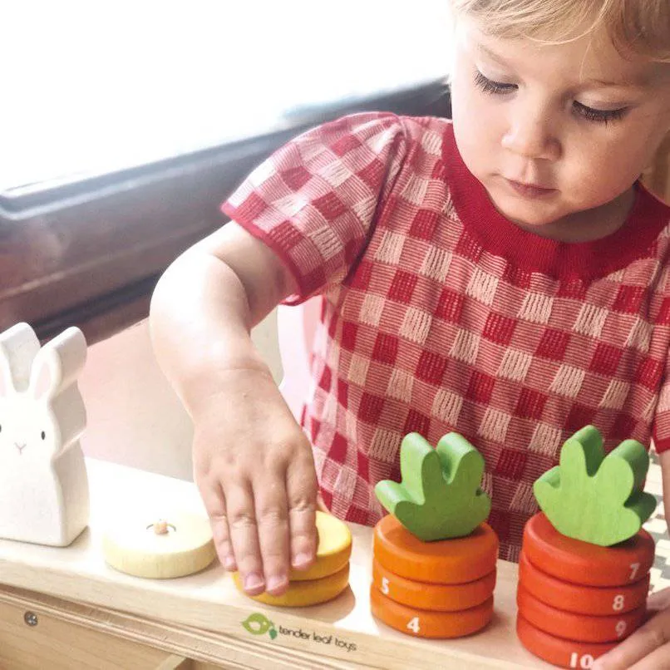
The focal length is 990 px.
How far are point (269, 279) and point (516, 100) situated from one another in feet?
0.73

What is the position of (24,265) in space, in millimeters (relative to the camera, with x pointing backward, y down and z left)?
(-794, -55, 248)

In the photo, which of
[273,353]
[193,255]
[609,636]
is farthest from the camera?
[273,353]

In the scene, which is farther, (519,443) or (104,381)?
(104,381)

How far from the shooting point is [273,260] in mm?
729

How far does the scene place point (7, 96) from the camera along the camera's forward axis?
0.78 metres

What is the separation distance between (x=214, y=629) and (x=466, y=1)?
0.41 m

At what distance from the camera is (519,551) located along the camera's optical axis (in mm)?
822

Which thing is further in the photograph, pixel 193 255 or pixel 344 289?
pixel 344 289

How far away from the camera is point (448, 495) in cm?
51

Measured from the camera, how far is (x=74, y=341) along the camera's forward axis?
59cm

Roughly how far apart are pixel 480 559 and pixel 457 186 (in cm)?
38

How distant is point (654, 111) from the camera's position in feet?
2.06

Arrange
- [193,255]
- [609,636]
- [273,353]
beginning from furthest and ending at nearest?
[273,353]
[193,255]
[609,636]

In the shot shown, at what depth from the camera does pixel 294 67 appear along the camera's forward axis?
115cm

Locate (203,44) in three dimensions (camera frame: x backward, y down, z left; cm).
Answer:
(-100, -29, 13)

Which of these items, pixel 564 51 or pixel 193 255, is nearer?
pixel 564 51

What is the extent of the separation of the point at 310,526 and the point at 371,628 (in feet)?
0.21

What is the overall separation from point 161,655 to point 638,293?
44 centimetres

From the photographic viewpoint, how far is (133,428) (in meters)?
1.02

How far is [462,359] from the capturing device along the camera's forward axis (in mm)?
794

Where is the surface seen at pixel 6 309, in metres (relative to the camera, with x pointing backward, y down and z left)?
(-0.79, -0.02, 0.26)

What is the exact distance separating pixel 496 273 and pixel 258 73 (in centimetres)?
44
